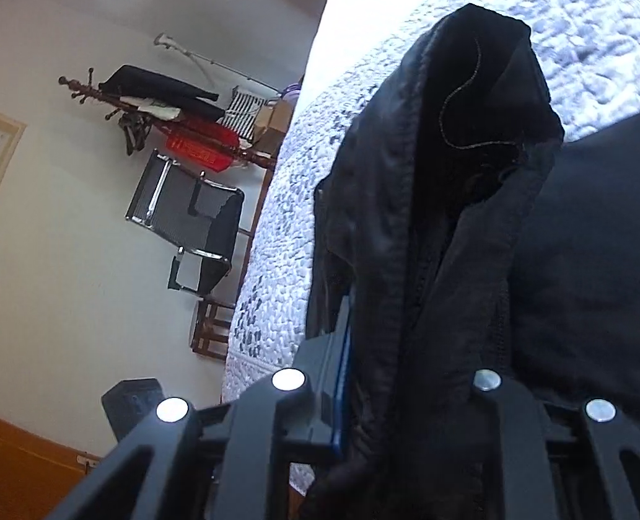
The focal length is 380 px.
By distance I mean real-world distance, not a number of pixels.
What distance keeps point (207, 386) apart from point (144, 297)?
2.523ft

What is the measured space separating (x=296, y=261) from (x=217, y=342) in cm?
219.1

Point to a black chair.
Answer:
(193,230)

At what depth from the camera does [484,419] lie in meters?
0.068

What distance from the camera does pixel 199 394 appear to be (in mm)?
2586

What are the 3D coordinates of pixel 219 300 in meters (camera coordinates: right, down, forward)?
(-0.662, 0.270, 2.435)

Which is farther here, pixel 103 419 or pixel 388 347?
pixel 103 419

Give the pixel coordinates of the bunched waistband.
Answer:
[447, 242]

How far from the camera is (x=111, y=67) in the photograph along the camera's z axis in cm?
231.3

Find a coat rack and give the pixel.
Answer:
(112,100)

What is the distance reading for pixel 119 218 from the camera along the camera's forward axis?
2.371 m

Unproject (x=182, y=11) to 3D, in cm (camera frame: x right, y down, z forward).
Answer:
(-111.9, -177.5, 226.4)

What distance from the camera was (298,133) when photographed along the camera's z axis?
3.155 ft

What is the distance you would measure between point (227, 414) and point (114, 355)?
2.723 metres

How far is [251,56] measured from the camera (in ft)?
8.736

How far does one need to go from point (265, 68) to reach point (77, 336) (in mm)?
2457

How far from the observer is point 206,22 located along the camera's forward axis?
2368 mm

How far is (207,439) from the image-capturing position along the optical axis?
72 millimetres

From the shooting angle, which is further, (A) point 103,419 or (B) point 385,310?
(A) point 103,419
